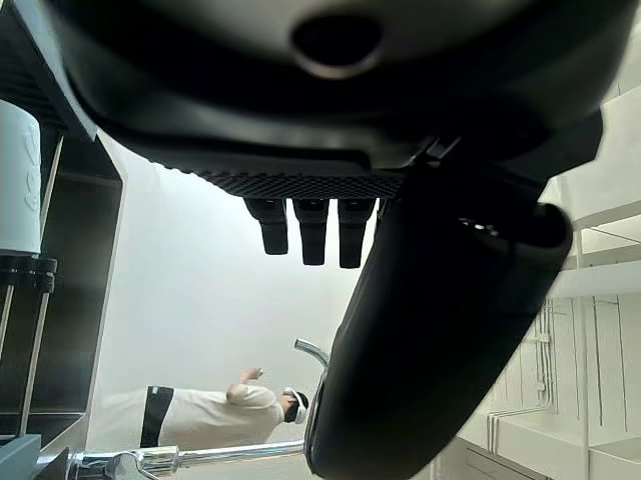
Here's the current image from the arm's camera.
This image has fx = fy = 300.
What's the distance from my viewpoint to the surface at (356, 218)? Report lengths in inches. 6.0
What's the camera's distance to the surface at (349, 187)? Report lengths in inches. 3.3
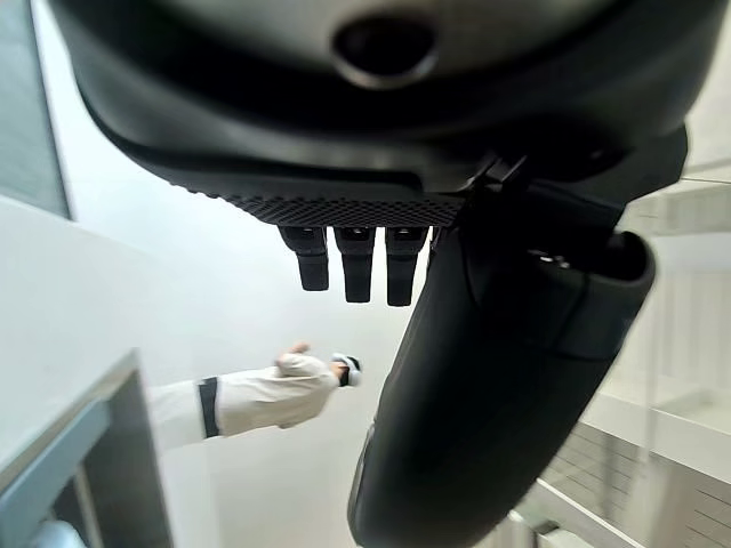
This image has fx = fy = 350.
What's the distance from my viewpoint to the surface at (387, 453)? Report lengths in inches. 3.4
What's the camera's distance to the surface at (402, 77)? Report lengths in inches. 2.0
